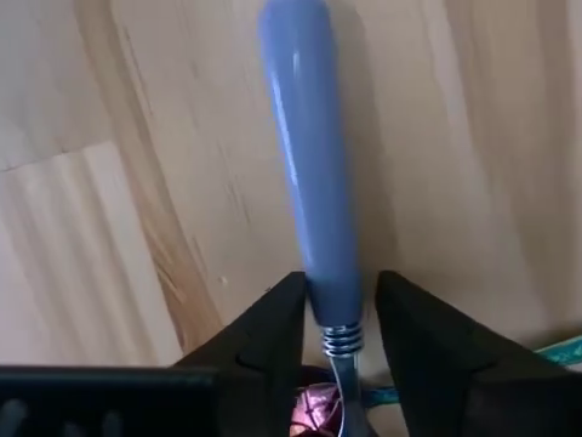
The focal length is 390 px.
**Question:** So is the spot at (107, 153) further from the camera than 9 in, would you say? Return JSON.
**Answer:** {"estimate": false}

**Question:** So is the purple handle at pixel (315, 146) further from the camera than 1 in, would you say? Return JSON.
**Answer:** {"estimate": true}

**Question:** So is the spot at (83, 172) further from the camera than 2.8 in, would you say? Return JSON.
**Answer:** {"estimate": true}

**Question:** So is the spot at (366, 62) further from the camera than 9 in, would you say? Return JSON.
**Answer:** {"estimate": false}

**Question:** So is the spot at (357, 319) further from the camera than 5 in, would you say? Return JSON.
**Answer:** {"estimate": false}

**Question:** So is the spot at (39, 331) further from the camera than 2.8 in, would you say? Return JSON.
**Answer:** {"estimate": true}

